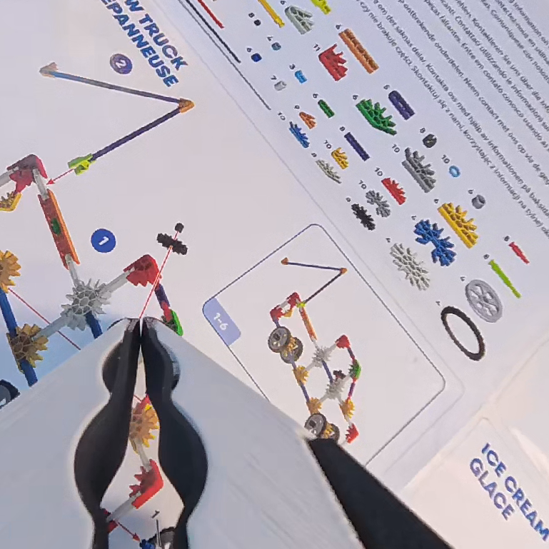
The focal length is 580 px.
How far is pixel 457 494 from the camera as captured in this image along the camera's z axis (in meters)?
0.177

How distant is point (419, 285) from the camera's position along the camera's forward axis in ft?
0.665

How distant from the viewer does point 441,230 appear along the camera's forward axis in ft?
0.713

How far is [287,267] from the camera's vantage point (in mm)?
184

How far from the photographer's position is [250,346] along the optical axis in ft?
0.550

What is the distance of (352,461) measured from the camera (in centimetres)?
9.2

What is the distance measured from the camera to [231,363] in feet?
0.535

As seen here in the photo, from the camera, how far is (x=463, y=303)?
208 mm

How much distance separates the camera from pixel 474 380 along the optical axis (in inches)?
7.75
